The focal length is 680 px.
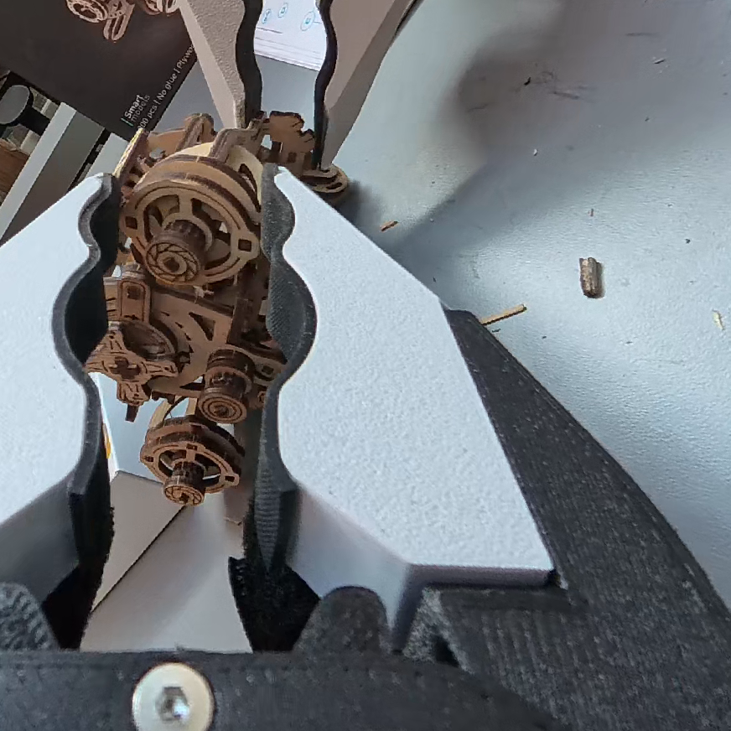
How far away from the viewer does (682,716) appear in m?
0.067

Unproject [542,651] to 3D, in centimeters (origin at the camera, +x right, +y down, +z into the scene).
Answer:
(1.3, 2.3, 6.8)

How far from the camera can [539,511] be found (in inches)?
3.09

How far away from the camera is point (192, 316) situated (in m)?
0.151

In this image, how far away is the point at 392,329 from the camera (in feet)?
0.313

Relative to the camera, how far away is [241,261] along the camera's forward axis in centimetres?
14.2

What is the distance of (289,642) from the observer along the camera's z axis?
19.2cm

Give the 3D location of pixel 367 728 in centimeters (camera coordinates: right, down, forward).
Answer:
(-0.1, 2.5, 5.6)

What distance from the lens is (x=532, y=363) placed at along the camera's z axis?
181 mm

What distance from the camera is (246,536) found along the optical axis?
0.218 metres

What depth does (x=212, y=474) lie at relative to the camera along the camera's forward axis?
185 mm
